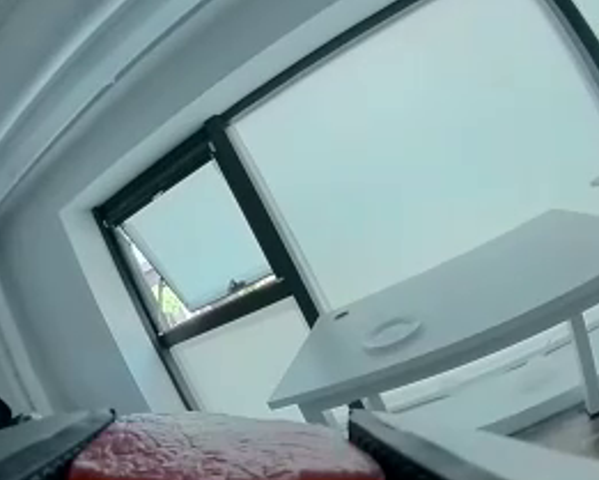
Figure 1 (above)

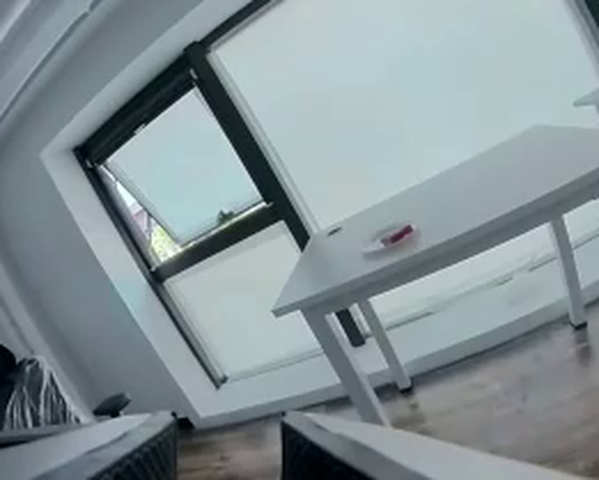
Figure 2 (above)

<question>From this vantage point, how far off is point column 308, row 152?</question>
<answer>162 cm</answer>
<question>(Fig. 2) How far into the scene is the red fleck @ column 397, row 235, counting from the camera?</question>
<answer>79 cm</answer>
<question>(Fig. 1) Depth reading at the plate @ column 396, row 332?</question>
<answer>81 cm</answer>
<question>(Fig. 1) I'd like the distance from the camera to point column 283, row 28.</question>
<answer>122 cm</answer>
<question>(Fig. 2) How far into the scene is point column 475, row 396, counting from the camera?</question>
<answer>121 cm</answer>
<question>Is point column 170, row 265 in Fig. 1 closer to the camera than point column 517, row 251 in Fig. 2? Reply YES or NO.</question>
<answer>NO</answer>
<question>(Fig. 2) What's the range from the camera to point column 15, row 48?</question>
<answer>96 cm</answer>
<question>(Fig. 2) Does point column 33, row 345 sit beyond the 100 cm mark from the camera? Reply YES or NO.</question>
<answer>YES</answer>
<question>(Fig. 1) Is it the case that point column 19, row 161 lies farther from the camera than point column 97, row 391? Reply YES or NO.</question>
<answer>NO</answer>
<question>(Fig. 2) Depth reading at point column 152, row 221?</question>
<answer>199 cm</answer>
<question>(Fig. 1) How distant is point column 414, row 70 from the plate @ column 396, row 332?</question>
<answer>121 cm</answer>
